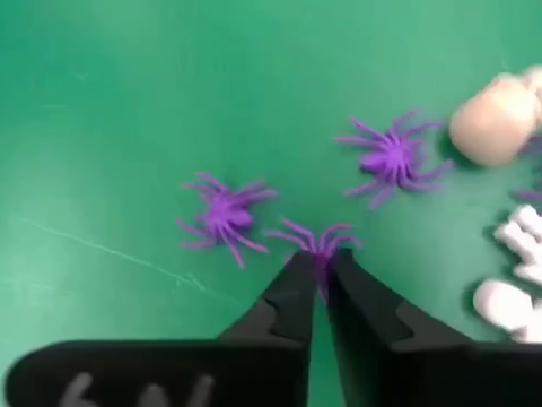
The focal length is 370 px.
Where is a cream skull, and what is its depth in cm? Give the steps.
Position in the image: (500, 113)
Endpoints: (484, 87), (532, 135)
Apparent span = sqrt((532 - 484)^2 + (135 - 87)^2) = 68 px
Actual span ≈ 1.6 cm
Distance = focal length * actual span / apparent span = 370 * 1.6 / 68 = 8.7 cm
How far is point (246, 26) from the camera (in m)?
0.113
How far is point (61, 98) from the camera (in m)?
0.119
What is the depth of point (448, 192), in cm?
9.6
